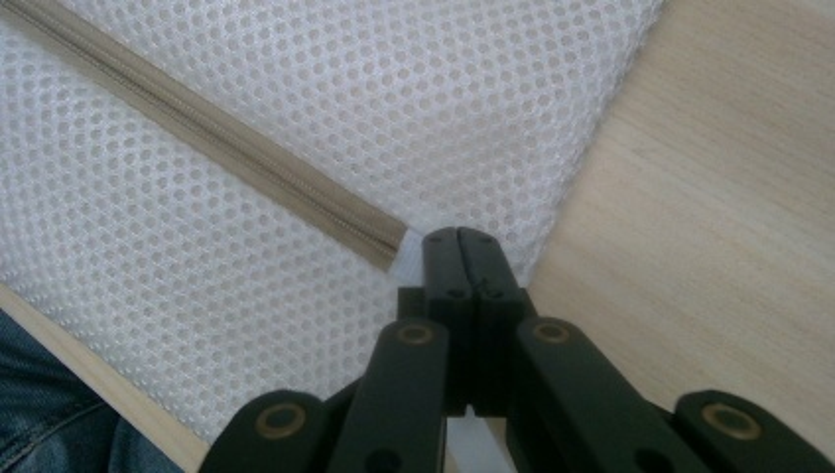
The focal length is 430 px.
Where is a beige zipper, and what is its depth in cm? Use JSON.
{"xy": [241, 150], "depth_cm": 12.4}
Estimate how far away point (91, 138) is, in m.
0.129
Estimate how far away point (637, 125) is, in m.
0.107
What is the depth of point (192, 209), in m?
0.124
